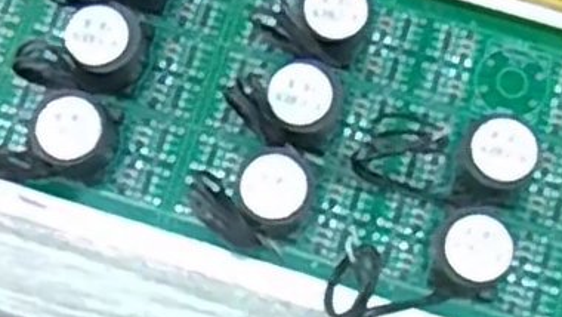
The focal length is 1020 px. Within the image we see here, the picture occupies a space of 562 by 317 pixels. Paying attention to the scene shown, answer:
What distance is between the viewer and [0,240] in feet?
1.094

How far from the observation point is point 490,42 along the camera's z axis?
0.358 m

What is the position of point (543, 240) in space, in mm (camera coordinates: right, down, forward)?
(88, 27, 343)

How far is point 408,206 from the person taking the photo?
13.63 inches

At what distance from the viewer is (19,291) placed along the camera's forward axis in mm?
329

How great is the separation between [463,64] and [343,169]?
2.25 inches

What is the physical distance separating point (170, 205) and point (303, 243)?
4.7 centimetres

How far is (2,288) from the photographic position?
1.080 ft

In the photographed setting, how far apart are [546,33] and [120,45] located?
0.148 m

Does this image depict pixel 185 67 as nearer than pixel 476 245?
No

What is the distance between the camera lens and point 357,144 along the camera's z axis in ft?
1.149

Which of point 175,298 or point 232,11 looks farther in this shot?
point 232,11

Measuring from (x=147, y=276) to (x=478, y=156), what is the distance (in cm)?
11.2

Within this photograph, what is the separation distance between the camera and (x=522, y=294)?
33.9 cm

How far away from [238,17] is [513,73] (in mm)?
99

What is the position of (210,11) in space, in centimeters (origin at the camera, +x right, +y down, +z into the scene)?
(-2.5, -5.2, 36.1)

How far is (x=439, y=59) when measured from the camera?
357 mm

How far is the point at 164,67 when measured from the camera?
0.357m

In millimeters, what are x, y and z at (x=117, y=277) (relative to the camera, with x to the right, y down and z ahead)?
(-52, 38, 329)

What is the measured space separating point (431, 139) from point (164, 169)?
0.092 m
